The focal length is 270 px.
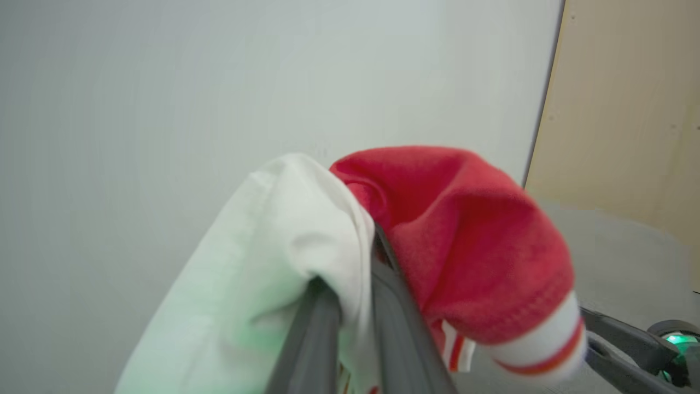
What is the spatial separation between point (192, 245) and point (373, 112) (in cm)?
56.5

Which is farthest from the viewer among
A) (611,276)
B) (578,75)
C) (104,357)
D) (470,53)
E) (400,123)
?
(578,75)

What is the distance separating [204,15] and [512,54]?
1.25 meters

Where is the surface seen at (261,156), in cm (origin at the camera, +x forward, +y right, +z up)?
(58.2, -19.9, 11.8)

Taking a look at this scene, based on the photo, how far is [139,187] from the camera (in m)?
0.46

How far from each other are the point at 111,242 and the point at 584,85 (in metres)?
1.71

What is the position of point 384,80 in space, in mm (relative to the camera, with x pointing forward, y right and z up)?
(748, 93, 366)

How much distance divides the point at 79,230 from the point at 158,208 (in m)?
0.12

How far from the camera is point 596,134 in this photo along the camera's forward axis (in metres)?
1.14

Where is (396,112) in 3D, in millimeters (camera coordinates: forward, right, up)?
(808, 135, 298)

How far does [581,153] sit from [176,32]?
1.57 meters

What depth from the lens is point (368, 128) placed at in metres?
0.76

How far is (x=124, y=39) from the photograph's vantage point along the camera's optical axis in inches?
15.47

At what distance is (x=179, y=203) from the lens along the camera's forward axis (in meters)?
0.50

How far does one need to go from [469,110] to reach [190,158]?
99.8 cm

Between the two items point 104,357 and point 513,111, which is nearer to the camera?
point 104,357

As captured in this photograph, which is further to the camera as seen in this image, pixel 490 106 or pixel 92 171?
pixel 490 106

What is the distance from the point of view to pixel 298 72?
0.59 metres

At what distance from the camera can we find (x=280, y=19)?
0.53m

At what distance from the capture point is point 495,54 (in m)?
1.06

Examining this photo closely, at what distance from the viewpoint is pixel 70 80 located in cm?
36.7

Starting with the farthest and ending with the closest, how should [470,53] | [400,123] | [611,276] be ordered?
[470,53] > [400,123] > [611,276]

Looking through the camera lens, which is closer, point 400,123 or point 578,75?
point 400,123
